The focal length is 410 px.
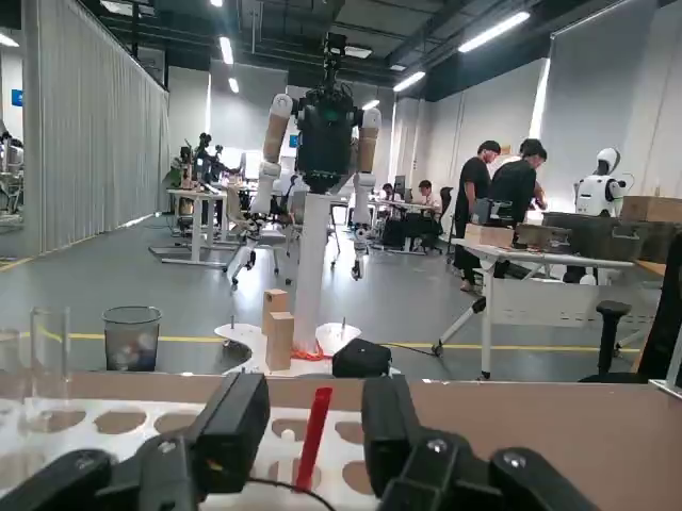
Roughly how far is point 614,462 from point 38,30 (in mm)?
4889

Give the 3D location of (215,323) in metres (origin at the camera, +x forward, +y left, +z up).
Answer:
(2.680, 0.837, -0.413)

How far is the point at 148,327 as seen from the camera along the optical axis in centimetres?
191.1

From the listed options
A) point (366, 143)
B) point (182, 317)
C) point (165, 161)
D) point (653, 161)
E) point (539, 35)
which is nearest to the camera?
point (366, 143)

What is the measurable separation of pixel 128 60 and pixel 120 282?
165.13 inches

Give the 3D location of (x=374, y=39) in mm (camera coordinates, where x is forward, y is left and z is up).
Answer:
(6821, -502, 3665)

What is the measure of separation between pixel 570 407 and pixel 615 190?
3.870 m

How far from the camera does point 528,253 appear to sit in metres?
2.079

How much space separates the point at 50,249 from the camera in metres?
4.027

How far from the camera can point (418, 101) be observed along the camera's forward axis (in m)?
7.071

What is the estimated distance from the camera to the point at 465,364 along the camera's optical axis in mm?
2484

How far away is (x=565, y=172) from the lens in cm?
541.3

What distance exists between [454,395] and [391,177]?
23.424 feet

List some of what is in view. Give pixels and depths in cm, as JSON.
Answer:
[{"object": "red tube", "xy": [311, 452], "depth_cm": 15.7}]

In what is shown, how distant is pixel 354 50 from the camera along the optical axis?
7.041m

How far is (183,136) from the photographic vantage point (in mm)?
7100

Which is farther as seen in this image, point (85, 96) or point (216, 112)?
point (216, 112)

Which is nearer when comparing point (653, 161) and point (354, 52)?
point (653, 161)
